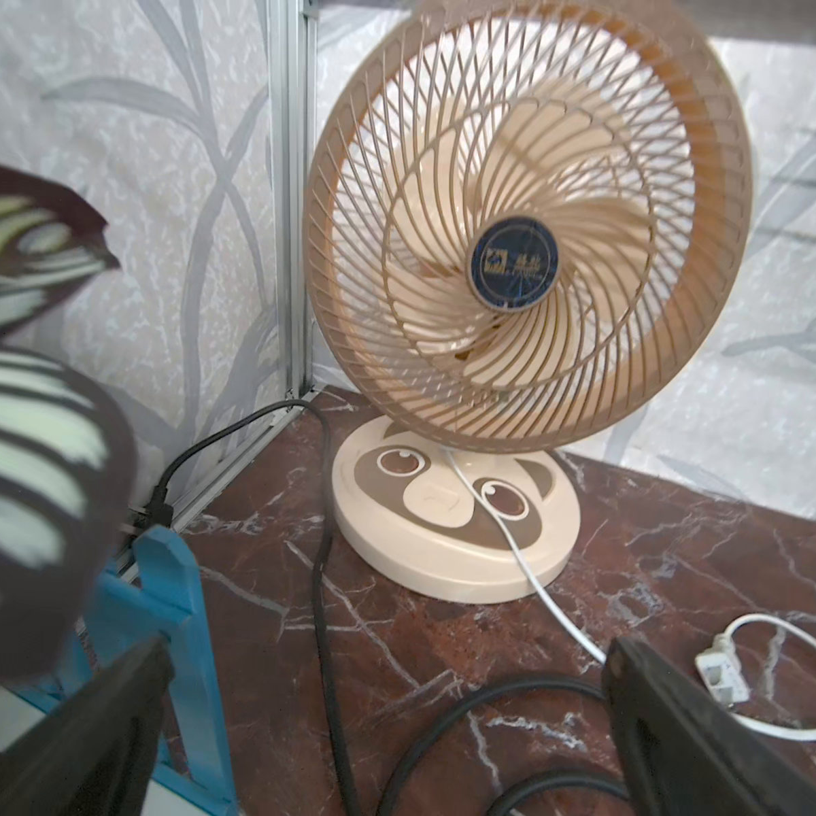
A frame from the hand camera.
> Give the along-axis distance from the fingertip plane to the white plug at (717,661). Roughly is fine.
12 centimeters
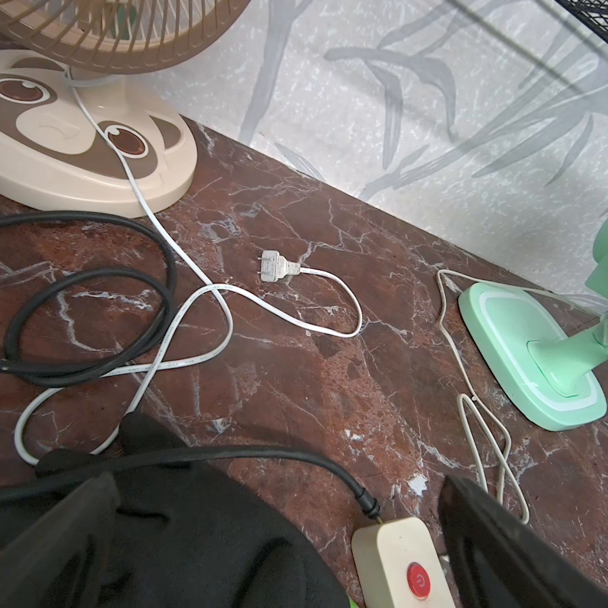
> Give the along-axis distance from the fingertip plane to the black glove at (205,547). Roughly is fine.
5 centimeters
